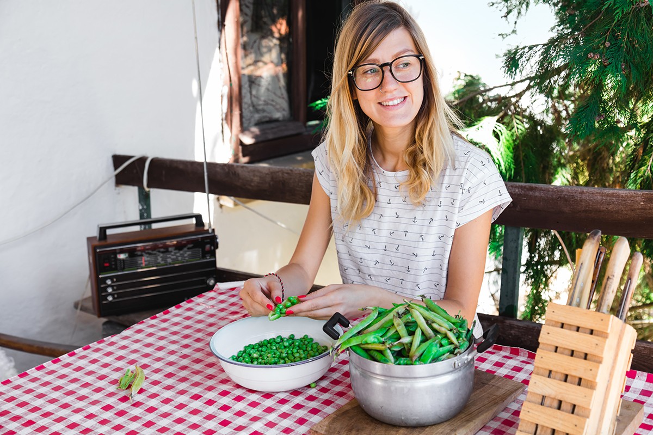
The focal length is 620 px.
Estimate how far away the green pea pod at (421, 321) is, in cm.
107.4
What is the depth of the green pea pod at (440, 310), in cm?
114.2
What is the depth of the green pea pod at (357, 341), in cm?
107.2
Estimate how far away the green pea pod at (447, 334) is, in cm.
106.1
